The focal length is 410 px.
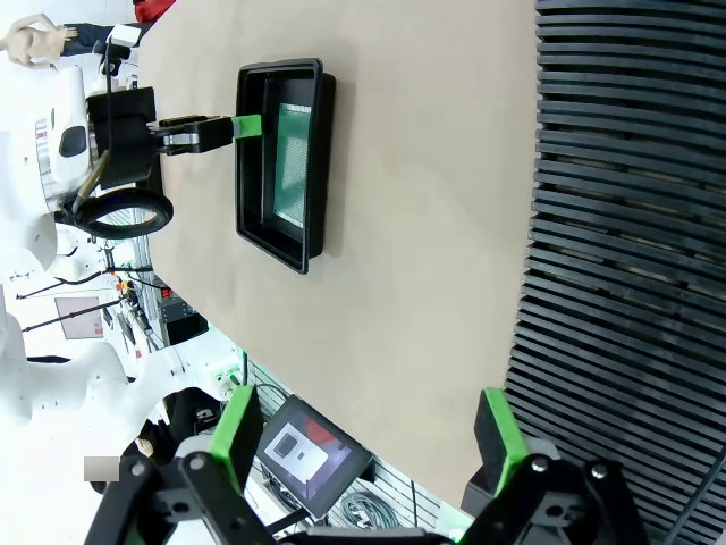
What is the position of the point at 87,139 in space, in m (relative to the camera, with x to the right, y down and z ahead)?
(-0.216, -0.113, 0.253)

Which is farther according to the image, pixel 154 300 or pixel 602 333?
pixel 154 300

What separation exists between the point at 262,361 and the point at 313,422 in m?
0.243

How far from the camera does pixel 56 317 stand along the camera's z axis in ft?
7.953

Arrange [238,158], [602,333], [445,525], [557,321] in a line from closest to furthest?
[602,333], [557,321], [238,158], [445,525]

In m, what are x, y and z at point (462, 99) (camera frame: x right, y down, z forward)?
(0.065, -0.120, 0.241)

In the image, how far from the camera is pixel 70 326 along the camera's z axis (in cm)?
253.3

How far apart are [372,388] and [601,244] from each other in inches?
10.38

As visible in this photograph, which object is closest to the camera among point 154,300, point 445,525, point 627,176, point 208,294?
point 627,176

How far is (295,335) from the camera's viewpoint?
0.470 metres

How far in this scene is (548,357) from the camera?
219mm

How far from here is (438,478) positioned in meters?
0.343

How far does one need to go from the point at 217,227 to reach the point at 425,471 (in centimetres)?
43.9

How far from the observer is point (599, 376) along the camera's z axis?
196 millimetres

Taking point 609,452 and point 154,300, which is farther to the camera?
point 154,300

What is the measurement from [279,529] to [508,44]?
0.848 meters

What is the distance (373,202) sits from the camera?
1.064 feet

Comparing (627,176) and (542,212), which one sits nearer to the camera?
(627,176)

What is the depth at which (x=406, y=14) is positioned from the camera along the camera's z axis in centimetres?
25.0

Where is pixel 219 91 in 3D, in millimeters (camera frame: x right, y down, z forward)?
(-194, -260, 483)

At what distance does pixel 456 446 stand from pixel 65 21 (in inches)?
148.63

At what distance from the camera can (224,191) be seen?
531 mm

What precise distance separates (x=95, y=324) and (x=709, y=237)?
3.375m
